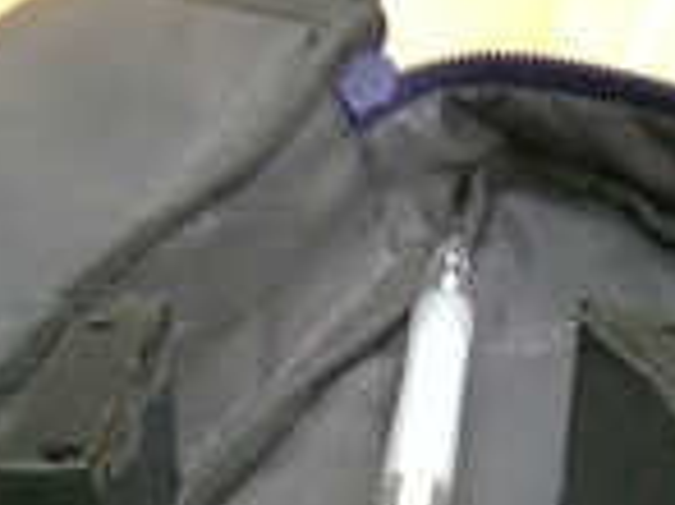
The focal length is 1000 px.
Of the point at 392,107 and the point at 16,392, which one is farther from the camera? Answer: The point at 392,107.
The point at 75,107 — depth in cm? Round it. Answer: Around 20 centimetres.
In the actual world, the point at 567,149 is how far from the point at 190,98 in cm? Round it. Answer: Around 8 centimetres.
